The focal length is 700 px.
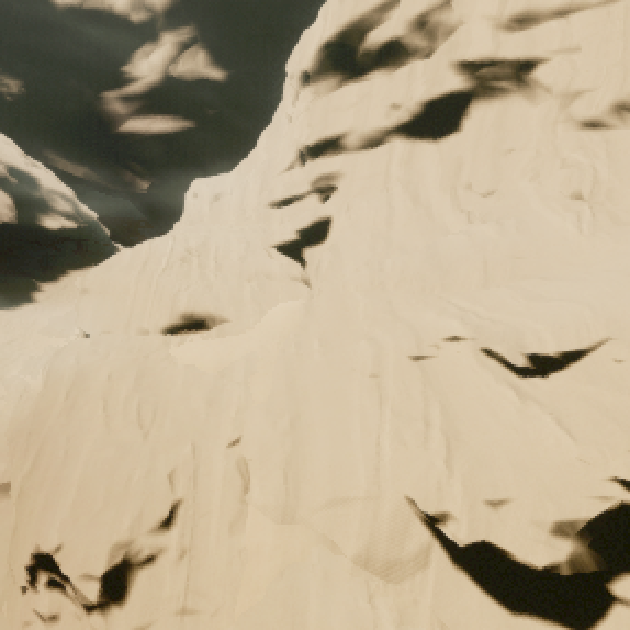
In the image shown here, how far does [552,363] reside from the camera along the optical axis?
1865cm

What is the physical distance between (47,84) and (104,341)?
167 feet

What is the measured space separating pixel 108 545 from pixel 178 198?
61.1m

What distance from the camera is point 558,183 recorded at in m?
27.6

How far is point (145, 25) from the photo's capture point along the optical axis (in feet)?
240

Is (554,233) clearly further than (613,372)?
Yes

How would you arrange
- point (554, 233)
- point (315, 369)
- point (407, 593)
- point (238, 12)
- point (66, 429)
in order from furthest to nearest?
point (238, 12)
point (554, 233)
point (315, 369)
point (66, 429)
point (407, 593)

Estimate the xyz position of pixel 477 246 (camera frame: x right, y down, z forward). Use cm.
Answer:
(525, -231, 2527)

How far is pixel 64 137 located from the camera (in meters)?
69.3

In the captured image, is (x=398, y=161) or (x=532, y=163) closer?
(x=532, y=163)

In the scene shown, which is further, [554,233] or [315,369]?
[554,233]

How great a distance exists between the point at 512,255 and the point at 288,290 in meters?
9.82

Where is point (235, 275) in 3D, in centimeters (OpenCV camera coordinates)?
(-352, -169, 2981)

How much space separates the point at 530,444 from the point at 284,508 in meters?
6.05

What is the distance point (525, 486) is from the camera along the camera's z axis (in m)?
15.9

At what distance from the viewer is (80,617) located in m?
16.5

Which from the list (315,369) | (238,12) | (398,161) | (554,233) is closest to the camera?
(315,369)

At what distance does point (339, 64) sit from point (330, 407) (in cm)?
2144

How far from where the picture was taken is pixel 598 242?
24.0 meters

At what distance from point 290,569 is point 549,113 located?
20.9 m

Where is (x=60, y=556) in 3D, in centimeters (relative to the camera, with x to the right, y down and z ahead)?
(-631, 597, 1648)

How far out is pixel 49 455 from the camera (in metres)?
19.5

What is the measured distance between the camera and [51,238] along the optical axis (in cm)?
4473
